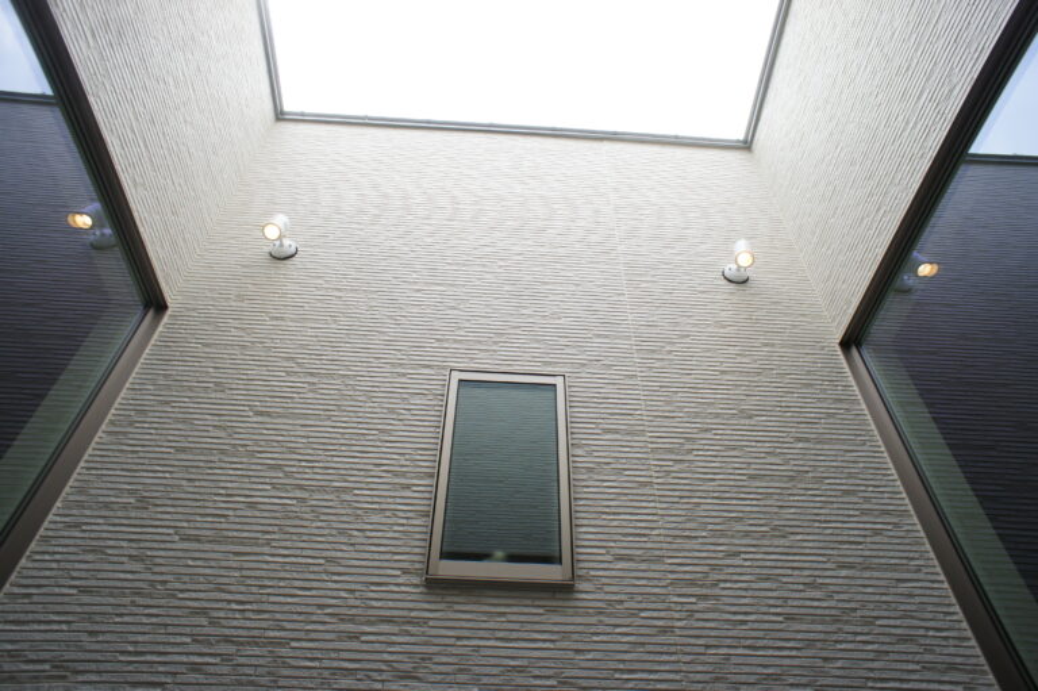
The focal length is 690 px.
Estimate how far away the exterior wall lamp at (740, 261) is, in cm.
284.8
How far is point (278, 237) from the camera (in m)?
2.734
